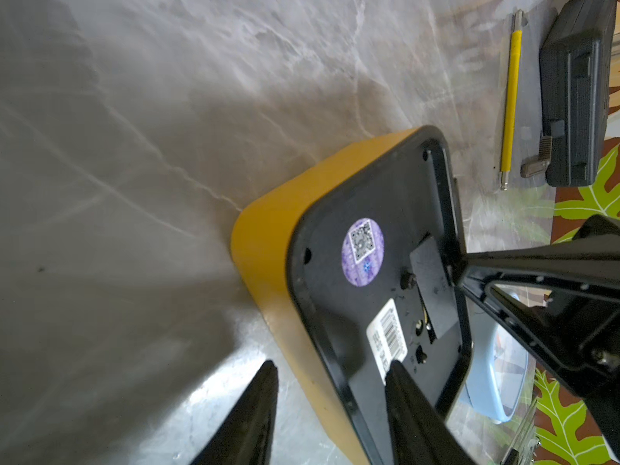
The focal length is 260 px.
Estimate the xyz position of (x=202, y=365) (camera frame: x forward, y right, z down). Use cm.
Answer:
(9.9, -3.9, 4.5)

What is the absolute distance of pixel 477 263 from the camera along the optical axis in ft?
0.397

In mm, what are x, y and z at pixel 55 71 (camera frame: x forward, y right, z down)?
(70, -63, -38)

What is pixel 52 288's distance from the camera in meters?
0.074

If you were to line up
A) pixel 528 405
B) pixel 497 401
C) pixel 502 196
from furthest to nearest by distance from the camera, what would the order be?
pixel 528 405, pixel 502 196, pixel 497 401

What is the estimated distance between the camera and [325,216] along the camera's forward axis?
79 millimetres

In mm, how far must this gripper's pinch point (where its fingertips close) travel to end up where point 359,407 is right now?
17

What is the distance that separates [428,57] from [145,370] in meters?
0.221

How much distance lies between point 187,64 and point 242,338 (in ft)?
0.308

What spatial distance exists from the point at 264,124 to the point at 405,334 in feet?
0.345

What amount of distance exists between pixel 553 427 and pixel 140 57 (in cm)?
90.8

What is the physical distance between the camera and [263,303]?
0.101 metres

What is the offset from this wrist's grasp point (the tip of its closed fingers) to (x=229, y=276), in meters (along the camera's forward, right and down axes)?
(0.007, -0.038, -0.034)

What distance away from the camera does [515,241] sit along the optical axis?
351 mm

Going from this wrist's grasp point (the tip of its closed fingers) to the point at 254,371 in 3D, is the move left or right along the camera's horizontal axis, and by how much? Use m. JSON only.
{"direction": "left", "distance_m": 0.031}

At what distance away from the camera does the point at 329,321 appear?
87mm

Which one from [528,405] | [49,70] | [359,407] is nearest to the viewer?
[49,70]

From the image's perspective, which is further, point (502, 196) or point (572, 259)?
point (502, 196)

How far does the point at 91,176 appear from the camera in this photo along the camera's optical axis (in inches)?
2.99

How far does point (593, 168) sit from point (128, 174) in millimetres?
605

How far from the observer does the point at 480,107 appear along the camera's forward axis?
0.233 m

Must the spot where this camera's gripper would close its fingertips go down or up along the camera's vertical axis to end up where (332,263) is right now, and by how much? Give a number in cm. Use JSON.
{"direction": "up", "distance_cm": 4.0}

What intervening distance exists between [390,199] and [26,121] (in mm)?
105

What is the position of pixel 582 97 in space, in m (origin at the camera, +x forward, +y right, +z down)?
(0.337, 0.387, -0.179)

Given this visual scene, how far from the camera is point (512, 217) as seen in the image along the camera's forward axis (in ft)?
1.084

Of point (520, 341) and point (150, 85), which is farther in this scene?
point (520, 341)

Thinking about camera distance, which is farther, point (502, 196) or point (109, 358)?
point (502, 196)
